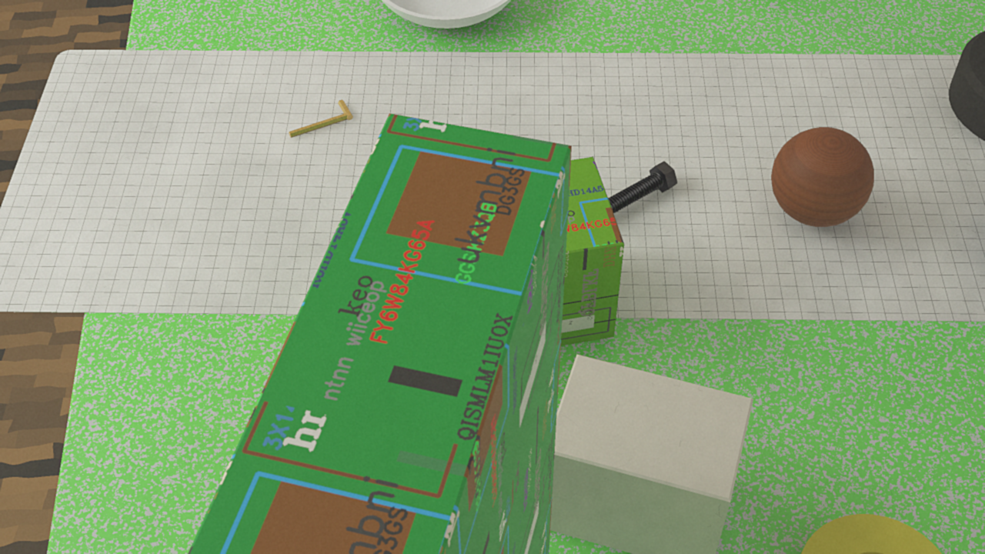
Give me the range from the camera to the ball located at <823, 177>. I need it in mm.
Answer:
The distance from the camera to the ball located at <823, 177> comes out to 670 mm.
Give me the range from the camera to the bolt located at <645, 186>. I need it in mm.
Answer:
The distance from the camera to the bolt located at <645, 186> comes out to 718 mm.
Give me the range from the camera to the block located at <645, 459>. I need it in mm.
Answer:
The distance from the camera to the block located at <645, 459> comes out to 533 mm.
Give me the range from the camera to the hex key located at <324, 122>. I need it in mm.
Answer:
The distance from the camera to the hex key located at <324, 122> comes out to 766 mm.
Give me the range from the camera to the point at <594, 243>. I need it in mm.
Answer:
The distance from the camera to the point at <594, 243> comes out to 602 mm.
Give me the range from the camera to the point at <580, 178>. I need it in mm.
Answer:
The distance from the camera to the point at <580, 178> comes out to 630 mm.
